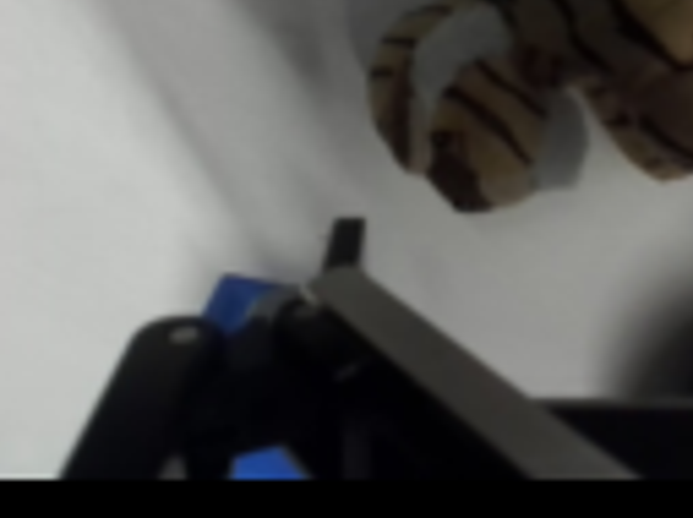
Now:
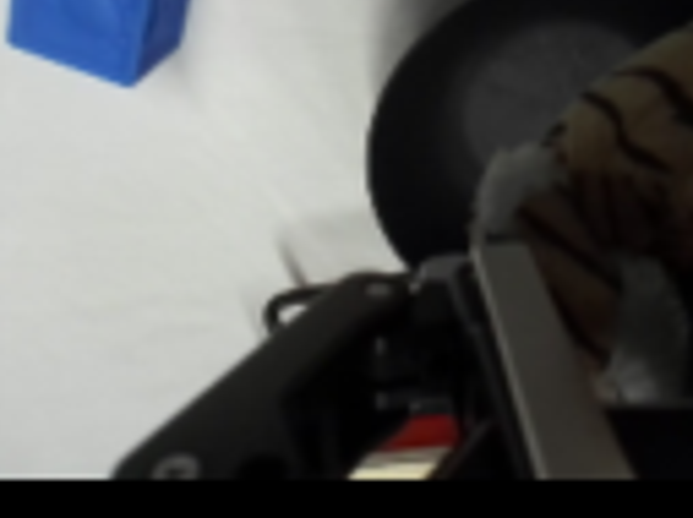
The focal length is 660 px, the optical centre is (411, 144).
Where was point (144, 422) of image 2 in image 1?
out of view
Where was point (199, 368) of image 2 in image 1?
out of view
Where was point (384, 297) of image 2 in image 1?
on the gripper
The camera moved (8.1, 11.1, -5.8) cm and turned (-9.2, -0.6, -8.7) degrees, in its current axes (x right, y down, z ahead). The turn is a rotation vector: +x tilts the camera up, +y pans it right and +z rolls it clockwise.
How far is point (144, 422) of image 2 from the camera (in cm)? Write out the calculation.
Same point in image 1: out of view, so can't triangulate
Estimated depth ≈ 45.4 cm
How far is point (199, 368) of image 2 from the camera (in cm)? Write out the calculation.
Same point in image 1: out of view, so can't triangulate
Estimated depth ≈ 42.8 cm
